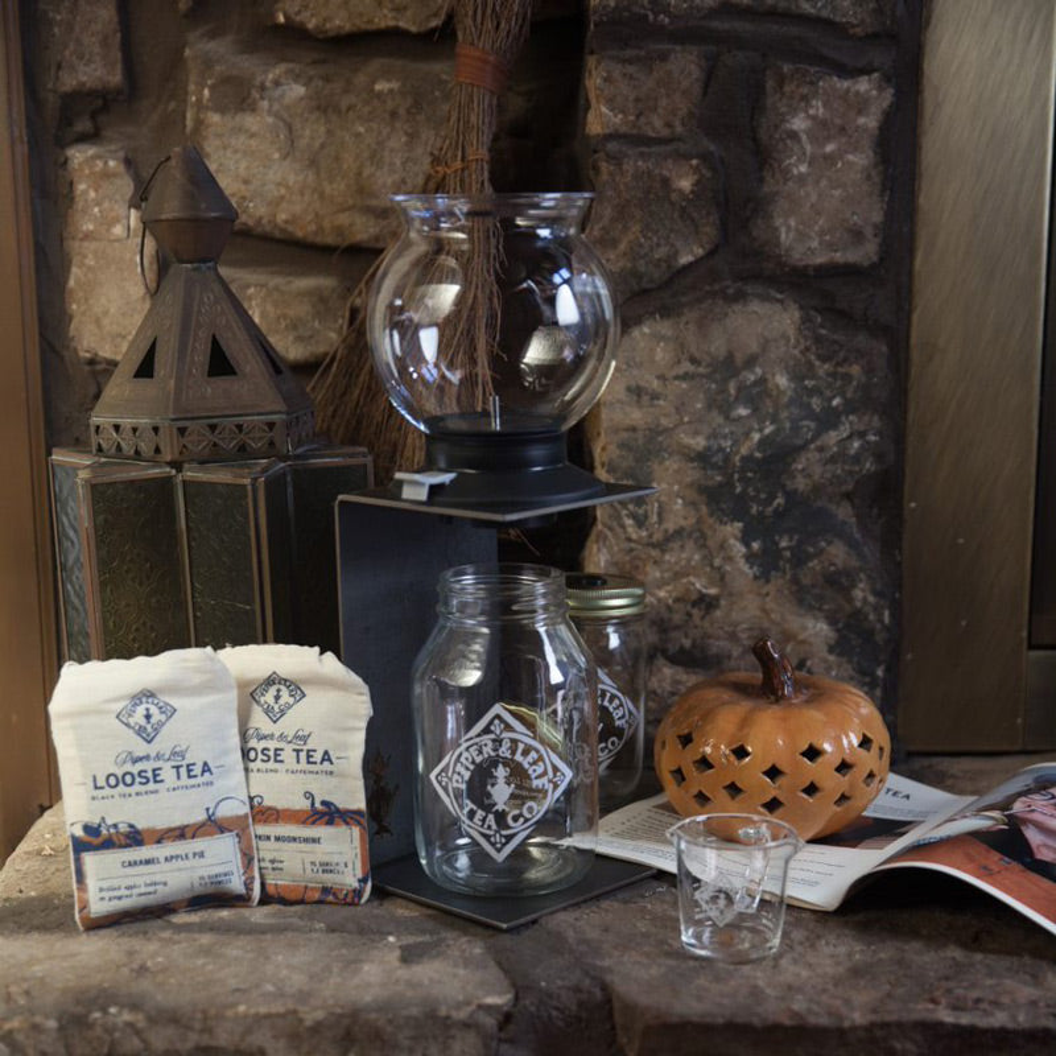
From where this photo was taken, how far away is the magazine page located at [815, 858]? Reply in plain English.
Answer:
The magazine page located at [815, 858] appears at a camera distance of 119.9 centimeters.
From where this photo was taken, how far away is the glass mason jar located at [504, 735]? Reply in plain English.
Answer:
The glass mason jar located at [504, 735] appears at a camera distance of 114.7 centimeters.
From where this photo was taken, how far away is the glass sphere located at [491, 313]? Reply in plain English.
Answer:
The glass sphere located at [491, 313] appears at a camera distance of 114.6 centimeters.
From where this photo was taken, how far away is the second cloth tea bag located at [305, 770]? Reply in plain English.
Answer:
The second cloth tea bag located at [305, 770] appears at a camera distance of 114.7 centimeters.
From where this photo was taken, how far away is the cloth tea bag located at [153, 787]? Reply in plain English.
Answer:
The cloth tea bag located at [153, 787] appears at a camera distance of 112.4 centimeters.
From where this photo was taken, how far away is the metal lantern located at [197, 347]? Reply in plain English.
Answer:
The metal lantern located at [197, 347] appears at a camera distance of 123.0 centimeters.
